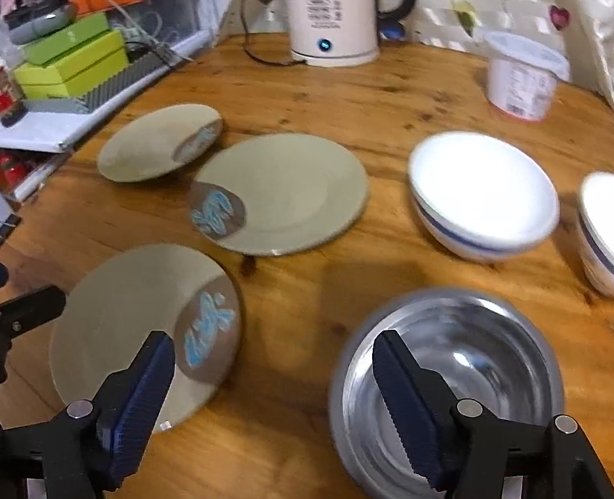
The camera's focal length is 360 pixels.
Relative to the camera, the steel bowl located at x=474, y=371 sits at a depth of nineteen centimetres.
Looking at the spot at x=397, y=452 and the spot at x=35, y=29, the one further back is the spot at x=35, y=29.
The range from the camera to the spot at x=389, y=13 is forty-five centimetres.
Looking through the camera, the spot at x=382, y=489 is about thirteen centimetres away.
